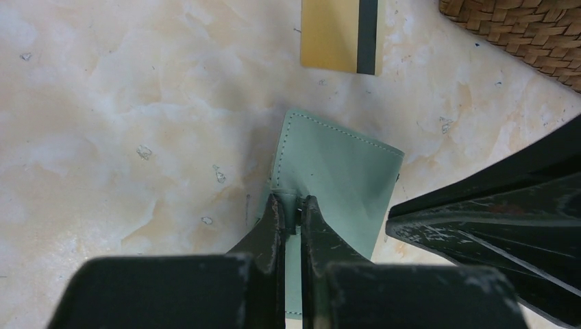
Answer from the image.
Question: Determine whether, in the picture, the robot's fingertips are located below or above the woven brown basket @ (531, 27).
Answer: below

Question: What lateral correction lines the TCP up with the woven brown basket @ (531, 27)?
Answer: right 14.2 cm

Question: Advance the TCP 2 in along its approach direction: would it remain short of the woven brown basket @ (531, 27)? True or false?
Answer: true

